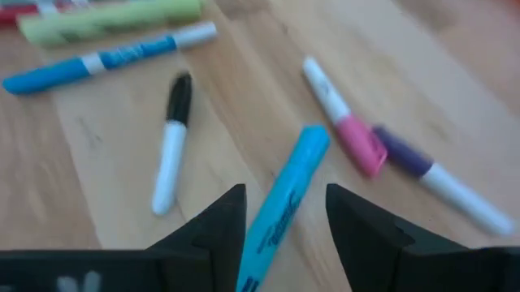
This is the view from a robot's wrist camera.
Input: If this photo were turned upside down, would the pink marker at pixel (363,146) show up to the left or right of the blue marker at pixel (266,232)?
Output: Left.
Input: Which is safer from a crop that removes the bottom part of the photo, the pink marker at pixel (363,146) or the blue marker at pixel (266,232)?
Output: The pink marker.
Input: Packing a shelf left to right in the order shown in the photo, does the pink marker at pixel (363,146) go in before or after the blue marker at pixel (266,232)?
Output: After.
